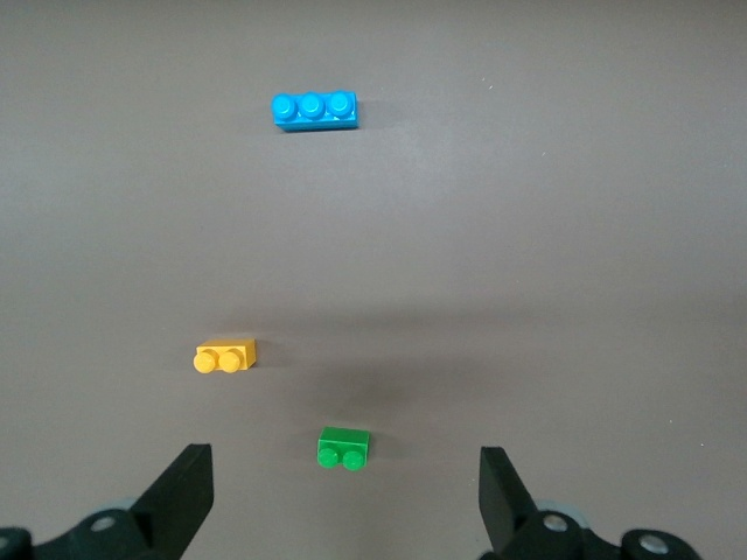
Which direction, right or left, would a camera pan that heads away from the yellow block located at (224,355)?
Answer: right
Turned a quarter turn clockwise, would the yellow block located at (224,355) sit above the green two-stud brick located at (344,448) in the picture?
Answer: yes
